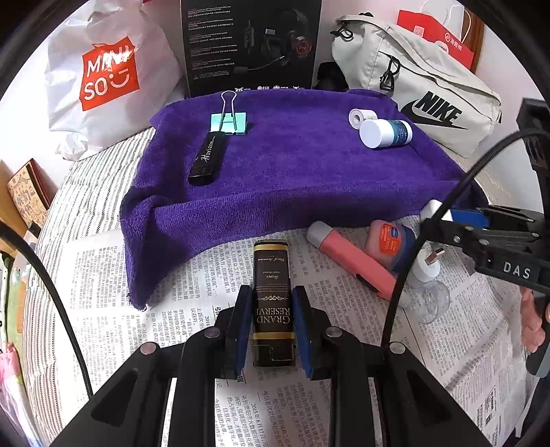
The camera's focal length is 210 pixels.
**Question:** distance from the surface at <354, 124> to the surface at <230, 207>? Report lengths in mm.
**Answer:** 229 mm

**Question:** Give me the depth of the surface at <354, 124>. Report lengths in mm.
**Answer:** 242 mm

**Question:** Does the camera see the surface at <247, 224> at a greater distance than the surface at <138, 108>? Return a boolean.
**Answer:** false

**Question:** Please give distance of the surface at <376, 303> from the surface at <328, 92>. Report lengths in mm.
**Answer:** 283 mm

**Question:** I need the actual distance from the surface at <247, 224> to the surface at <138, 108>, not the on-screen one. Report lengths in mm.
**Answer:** 247 mm

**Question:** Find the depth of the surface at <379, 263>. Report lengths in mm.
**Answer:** 129 mm

